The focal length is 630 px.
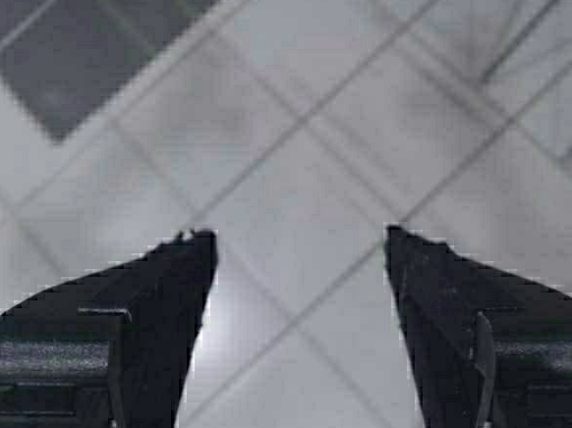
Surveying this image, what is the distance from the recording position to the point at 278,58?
4.174ft

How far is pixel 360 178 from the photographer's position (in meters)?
1.20

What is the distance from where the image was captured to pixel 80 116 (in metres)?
1.32

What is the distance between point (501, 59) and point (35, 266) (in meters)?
0.99

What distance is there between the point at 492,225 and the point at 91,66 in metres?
0.86

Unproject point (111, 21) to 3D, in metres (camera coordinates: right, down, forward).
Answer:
(-0.362, -0.403, 1.344)

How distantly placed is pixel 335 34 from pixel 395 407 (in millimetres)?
719

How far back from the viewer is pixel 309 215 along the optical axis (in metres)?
1.20

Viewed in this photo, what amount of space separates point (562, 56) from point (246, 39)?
615 mm

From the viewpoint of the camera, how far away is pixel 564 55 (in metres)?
1.17

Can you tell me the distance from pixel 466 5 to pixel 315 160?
16.71 inches

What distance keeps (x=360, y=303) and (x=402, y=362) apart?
0.13 meters

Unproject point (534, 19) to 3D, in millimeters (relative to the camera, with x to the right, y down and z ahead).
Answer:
(475, -375, 1190)

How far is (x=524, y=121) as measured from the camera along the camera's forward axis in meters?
1.16

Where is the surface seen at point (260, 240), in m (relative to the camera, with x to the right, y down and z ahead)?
(-0.047, 0.051, 1.211)

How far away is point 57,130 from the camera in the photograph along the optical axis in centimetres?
132.7

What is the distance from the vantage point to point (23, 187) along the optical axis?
131.8 centimetres

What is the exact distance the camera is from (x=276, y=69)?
1270mm
